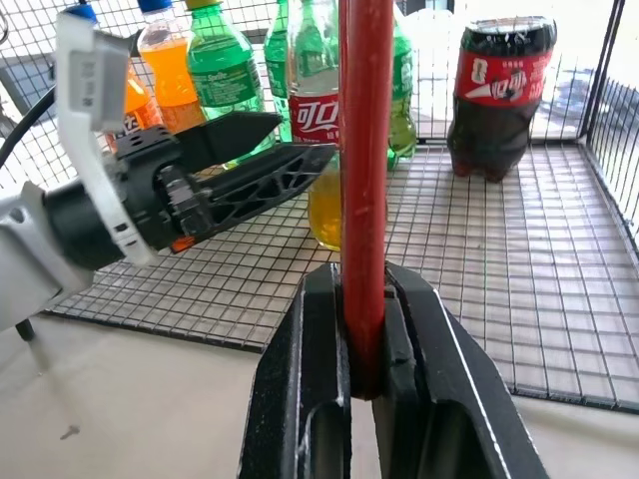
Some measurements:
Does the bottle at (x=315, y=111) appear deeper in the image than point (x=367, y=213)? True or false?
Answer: true
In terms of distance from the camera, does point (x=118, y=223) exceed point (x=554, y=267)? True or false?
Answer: false
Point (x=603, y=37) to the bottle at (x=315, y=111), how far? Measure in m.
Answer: Approximately 0.244 m.
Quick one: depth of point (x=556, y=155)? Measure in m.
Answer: I'd estimate 0.329 m.
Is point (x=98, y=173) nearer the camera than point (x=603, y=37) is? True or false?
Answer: true
